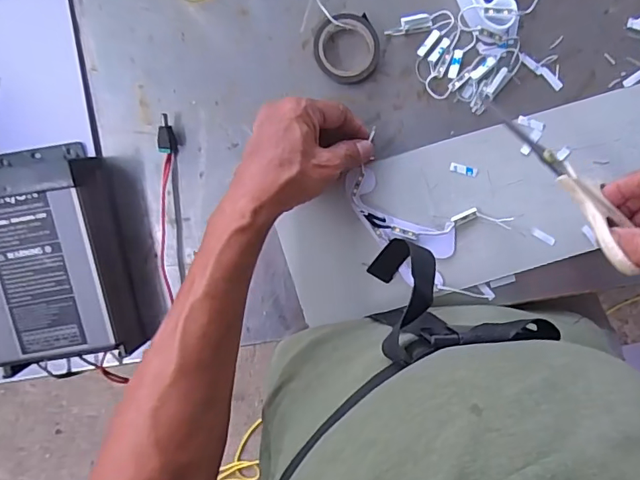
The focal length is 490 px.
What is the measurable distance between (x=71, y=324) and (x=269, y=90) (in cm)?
26.1

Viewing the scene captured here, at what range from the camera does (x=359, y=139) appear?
16.43 inches

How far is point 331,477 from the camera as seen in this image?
26.2 cm

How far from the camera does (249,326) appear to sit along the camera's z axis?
0.48 meters

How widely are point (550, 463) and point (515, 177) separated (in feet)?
0.94

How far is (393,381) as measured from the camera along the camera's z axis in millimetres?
285

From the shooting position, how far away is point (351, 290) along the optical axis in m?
0.46

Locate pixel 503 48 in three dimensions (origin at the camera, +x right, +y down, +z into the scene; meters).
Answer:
(0.166, -0.173, 0.414)

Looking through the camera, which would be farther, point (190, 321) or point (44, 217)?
point (44, 217)

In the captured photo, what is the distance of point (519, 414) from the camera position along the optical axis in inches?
9.33

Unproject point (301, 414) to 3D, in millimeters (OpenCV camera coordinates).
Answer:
(-11, 121, 346)

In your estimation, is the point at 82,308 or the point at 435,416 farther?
the point at 82,308

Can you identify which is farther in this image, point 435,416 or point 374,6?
point 374,6

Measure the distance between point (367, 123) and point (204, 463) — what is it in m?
0.29

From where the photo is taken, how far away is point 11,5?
0.45 metres

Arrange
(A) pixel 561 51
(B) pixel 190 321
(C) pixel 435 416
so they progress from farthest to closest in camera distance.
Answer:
1. (A) pixel 561 51
2. (B) pixel 190 321
3. (C) pixel 435 416

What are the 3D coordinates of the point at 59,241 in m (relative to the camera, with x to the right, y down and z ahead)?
(-0.210, 0.001, 0.432)

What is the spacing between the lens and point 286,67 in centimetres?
44.3

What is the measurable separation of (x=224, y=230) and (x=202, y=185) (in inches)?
5.27

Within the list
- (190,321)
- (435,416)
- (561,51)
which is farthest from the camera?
(561,51)

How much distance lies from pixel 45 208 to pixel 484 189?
37.3cm

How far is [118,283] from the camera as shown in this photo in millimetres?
460

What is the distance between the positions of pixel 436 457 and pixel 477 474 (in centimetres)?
2.1
